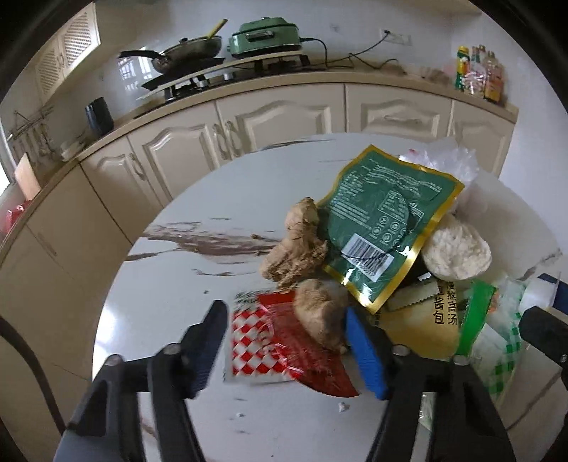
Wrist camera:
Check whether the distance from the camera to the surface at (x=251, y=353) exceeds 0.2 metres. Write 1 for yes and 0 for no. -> 0
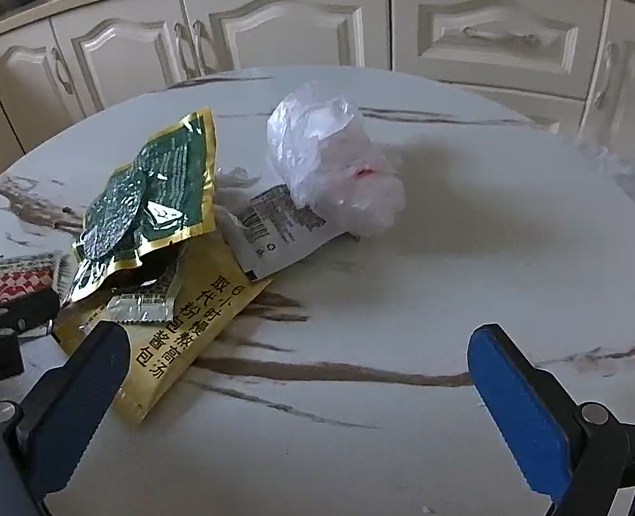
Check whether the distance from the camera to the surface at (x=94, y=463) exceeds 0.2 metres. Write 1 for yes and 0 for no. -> 0
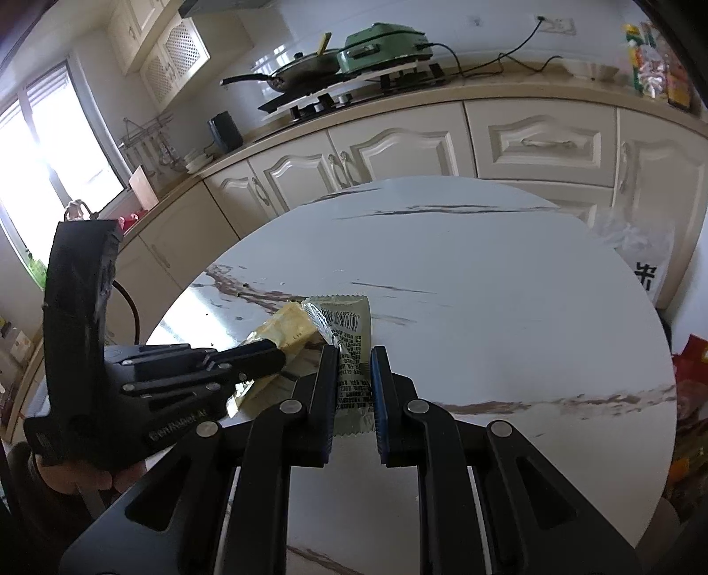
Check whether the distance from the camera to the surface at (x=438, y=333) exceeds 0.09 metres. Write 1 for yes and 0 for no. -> 1
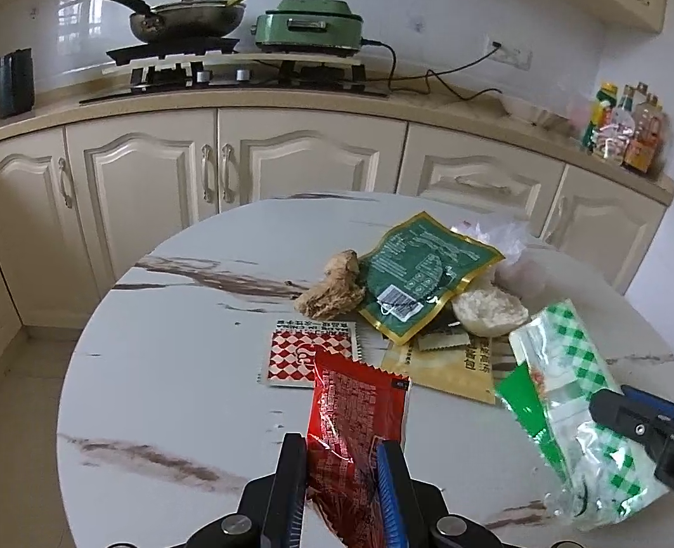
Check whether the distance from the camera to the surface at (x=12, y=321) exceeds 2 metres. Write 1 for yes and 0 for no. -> 0
